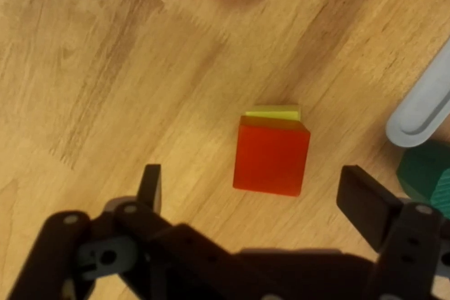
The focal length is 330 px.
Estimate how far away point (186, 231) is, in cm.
9.5
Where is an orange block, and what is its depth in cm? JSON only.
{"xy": [273, 138], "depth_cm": 15.9}
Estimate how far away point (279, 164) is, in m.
0.160
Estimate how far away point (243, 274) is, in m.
0.076
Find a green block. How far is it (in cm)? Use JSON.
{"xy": [437, 169], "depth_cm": 16.8}
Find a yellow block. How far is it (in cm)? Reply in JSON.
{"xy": [286, 112], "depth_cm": 18.0}
